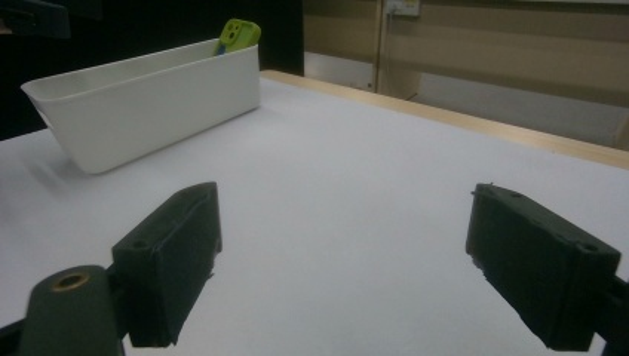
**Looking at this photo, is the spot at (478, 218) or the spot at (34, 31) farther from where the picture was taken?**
spot at (34, 31)

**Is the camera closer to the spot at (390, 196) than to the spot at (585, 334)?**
no

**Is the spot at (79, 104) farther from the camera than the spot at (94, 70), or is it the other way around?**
spot at (94, 70)

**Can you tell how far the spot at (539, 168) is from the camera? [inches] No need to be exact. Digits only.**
14

